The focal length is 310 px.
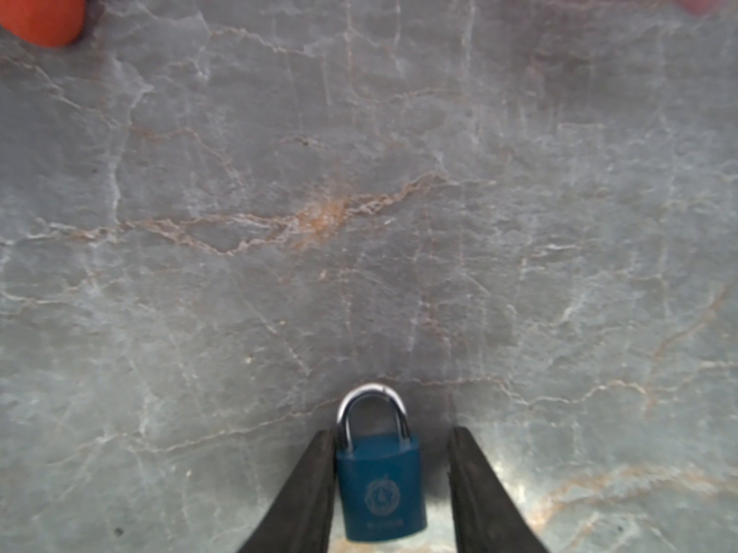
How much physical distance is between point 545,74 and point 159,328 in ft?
0.45

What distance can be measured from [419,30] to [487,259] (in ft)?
0.22

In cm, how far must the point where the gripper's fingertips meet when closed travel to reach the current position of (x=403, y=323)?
3.7

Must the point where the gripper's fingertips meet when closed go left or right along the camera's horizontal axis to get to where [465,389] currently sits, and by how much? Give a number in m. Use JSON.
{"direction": "right", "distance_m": 0.025}

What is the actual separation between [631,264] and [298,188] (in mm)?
104

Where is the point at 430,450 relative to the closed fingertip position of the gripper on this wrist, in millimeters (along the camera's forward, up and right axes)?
(4, -2, 15)

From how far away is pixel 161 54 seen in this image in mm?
95

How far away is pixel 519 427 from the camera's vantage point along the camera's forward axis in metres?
0.10

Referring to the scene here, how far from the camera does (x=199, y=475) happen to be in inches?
4.08

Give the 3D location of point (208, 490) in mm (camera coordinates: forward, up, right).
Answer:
(104, -64, -51)

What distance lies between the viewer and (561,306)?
93 millimetres

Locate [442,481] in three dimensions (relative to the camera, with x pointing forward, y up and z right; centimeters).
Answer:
(9.9, -6.2, 2.4)

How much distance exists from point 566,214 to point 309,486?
0.10 meters

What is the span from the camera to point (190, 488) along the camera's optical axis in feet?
0.34

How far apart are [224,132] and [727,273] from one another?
15.9 centimetres

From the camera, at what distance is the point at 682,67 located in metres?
0.09

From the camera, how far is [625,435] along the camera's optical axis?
9.5cm

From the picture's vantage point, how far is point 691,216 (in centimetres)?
8.9

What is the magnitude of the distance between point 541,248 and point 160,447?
0.13 meters

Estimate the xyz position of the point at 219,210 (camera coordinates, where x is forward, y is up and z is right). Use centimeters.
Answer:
(9.7, 1.9, -4.5)

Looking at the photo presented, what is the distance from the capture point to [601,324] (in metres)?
0.09

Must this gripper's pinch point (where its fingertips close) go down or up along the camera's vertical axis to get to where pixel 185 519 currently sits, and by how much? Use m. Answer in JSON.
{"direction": "down", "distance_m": 0.023}
